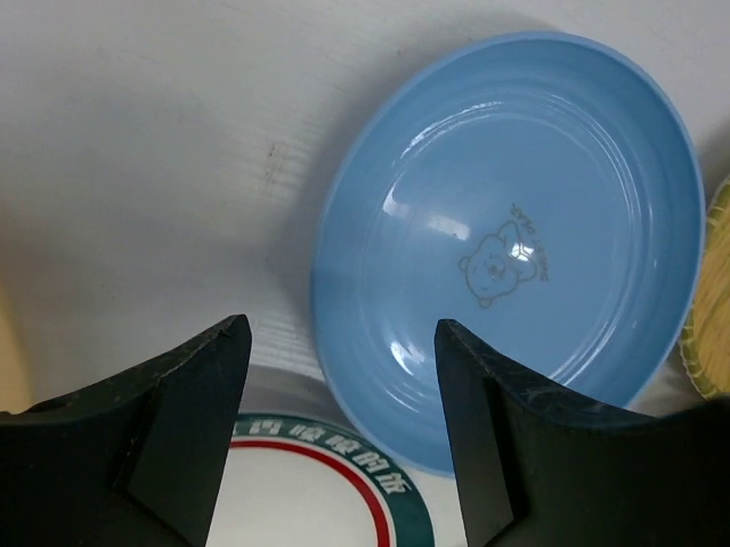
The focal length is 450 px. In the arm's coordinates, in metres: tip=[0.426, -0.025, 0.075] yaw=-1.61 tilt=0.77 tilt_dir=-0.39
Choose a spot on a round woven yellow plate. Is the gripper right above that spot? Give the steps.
Round woven yellow plate: pixel (705, 333)
Going straight down, the gripper lands at: (317, 305)
Offset right in the image ~ 0.219 m
Offset up in the image ~ -0.032 m
Image right, in the arm's axes = (cos(yaw), sin(yaw)) = (cos(-1.61), sin(-1.61)) = (-0.039, -0.999)
Image up, in the arm's axes = (-sin(yaw), cos(yaw)) = (0.999, -0.039)
Move = offset right * image right + offset up * image up = 0.219 * (-0.039, -0.999) + (-0.032) * (0.999, -0.039) = (-0.041, -0.218) m
New position = tip + move = (0.426, -0.025) + (-0.041, -0.218) = (0.385, -0.243) m
Length of the move = sqrt((-0.041)**2 + (-0.218)**2) = 0.222 m
Lined up (within 0.02 m)? 0.222 >= 0.02, so no
